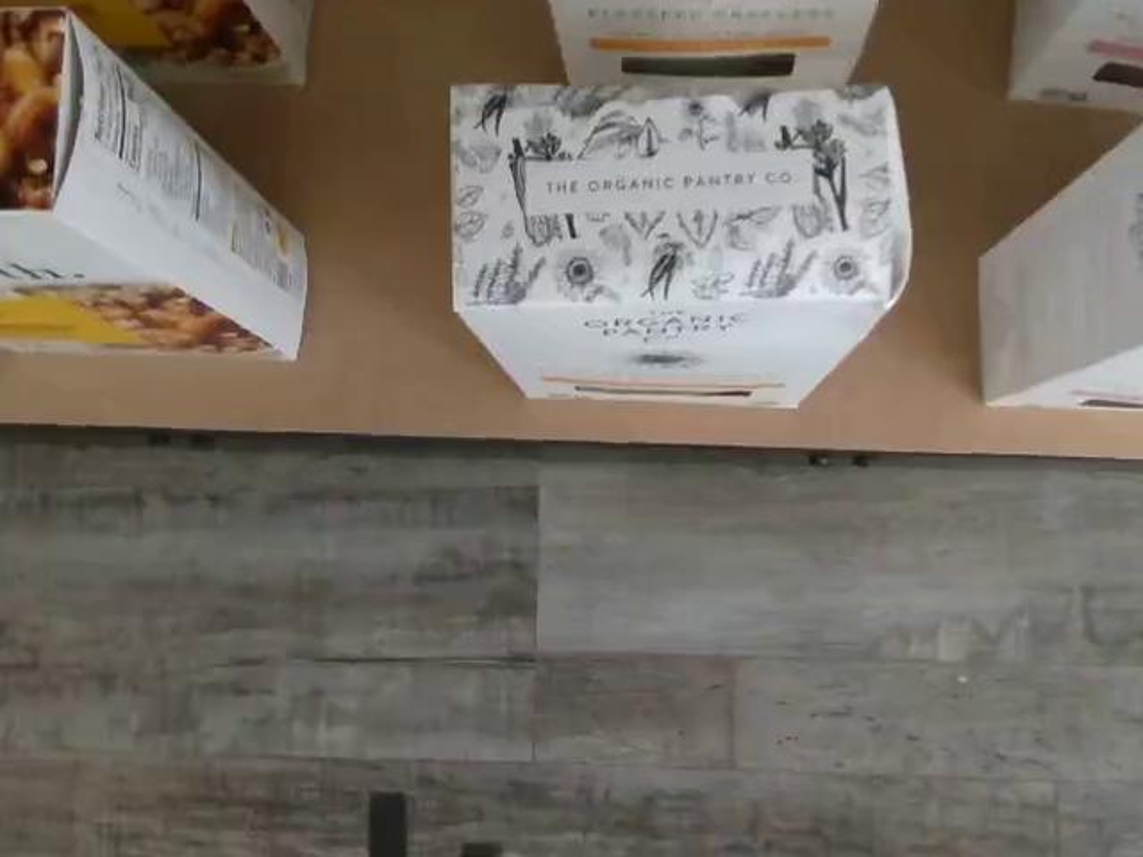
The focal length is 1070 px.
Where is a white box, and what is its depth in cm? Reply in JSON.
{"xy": [675, 249], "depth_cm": 28.7}
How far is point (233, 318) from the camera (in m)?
0.405
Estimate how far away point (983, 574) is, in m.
0.523
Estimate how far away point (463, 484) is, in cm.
54.5
